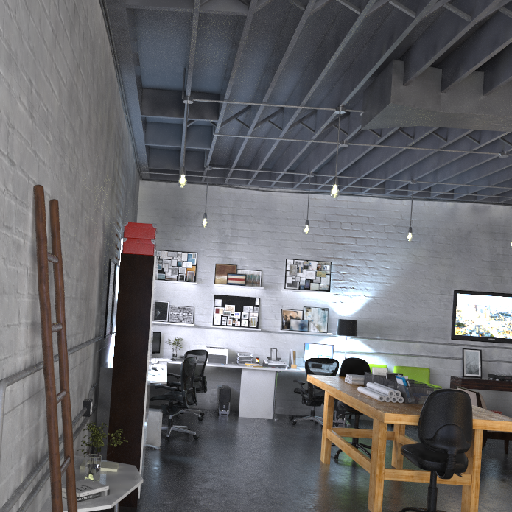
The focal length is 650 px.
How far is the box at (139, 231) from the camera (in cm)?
543.8
